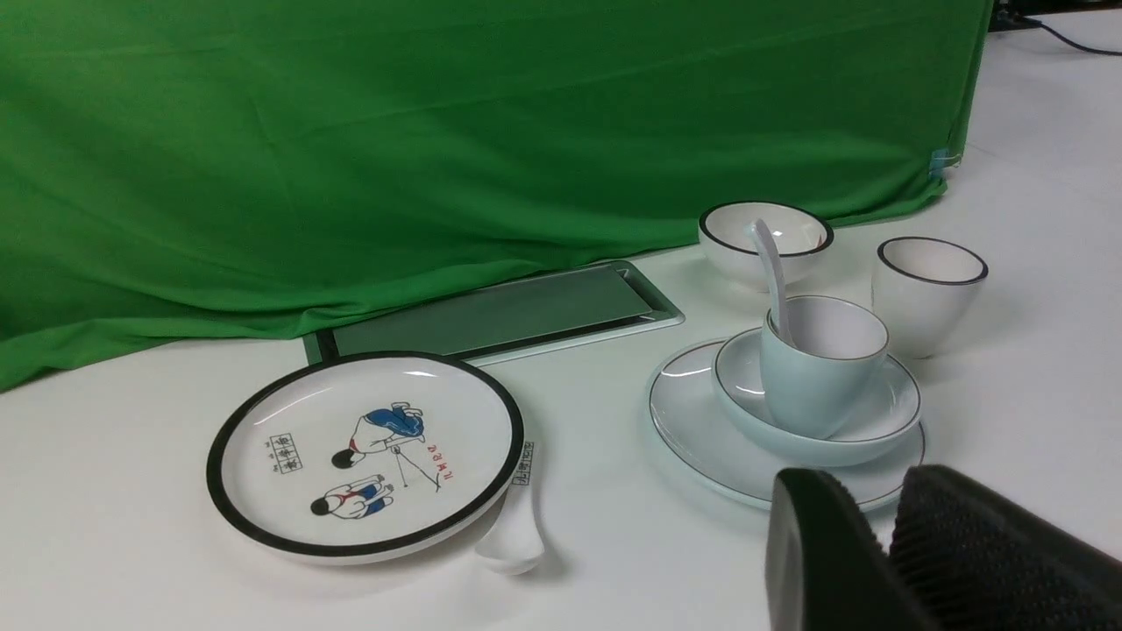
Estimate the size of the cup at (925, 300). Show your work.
Actual span ≈ 9.4 cm
Edges: (915, 357), (936, 239)
Span in pixels = √((936 − 915)² + (357 − 239)²) = 120 px
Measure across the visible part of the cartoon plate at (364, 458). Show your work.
Actual span ≈ 18.5 cm
Edges: (212, 498), (520, 419)
Span in pixels = √((520 − 212)² + (498 − 419)²) = 318 px
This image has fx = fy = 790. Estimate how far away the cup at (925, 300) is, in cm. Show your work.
Depth = focal length × actual span ÷ span in pixels = 790 × 9.4 ÷ 120 = 61.9 cm
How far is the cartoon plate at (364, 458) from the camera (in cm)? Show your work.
Depth = focal length × actual span ÷ span in pixels = 790 × 18.5 ÷ 318 = 46.0 cm
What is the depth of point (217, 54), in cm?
55.0
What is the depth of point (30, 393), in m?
0.563
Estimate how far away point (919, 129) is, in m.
0.835
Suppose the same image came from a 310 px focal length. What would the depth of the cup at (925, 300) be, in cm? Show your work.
Depth = focal length × actual span ÷ span in pixels = 310 × 9.4 ÷ 120 = 24.3 cm
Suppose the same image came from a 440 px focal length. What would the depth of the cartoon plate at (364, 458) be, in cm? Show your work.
Depth = focal length × actual span ÷ span in pixels = 440 × 18.5 ÷ 318 = 25.6 cm
